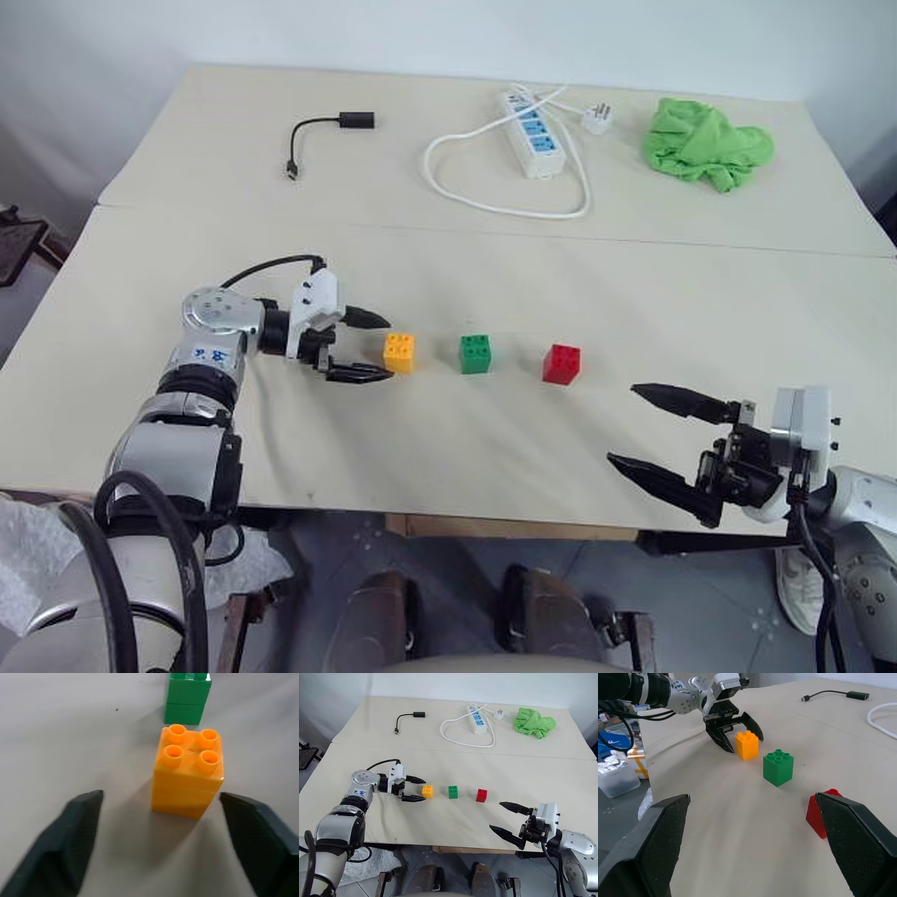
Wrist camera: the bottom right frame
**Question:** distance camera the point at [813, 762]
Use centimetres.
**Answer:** 30.7 cm

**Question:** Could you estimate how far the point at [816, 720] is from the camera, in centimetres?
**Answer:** 44.6 cm

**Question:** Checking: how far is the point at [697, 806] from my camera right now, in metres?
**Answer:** 0.253 m

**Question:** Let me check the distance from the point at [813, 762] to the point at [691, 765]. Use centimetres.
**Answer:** 21.5 cm

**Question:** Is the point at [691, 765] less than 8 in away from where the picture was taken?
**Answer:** No

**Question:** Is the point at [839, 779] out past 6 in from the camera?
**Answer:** Yes

